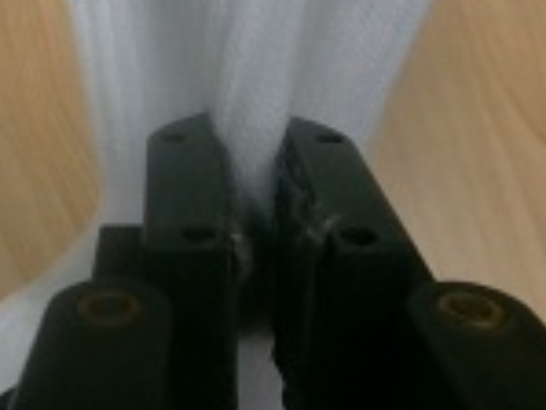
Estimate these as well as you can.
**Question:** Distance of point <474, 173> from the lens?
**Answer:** Point <474, 173> sits about 0.258m away.

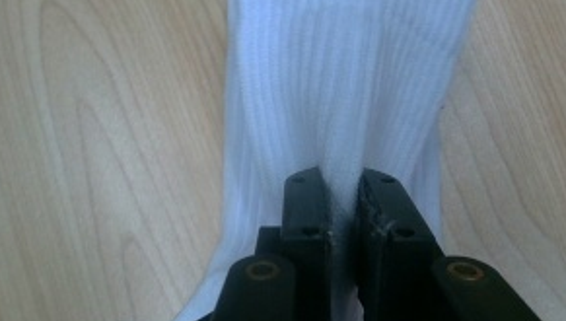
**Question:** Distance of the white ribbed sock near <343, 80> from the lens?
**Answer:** The white ribbed sock near <343, 80> sits about 0.111m away.

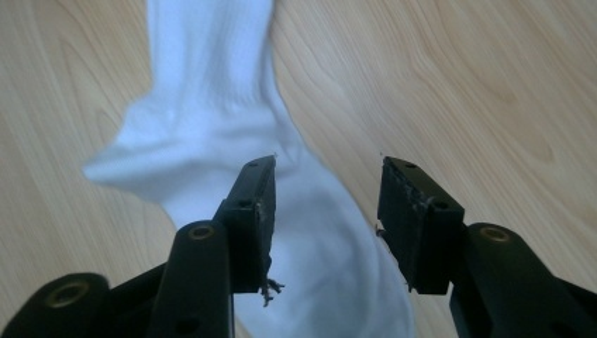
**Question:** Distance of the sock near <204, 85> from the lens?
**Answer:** The sock near <204, 85> sits about 0.177m away.

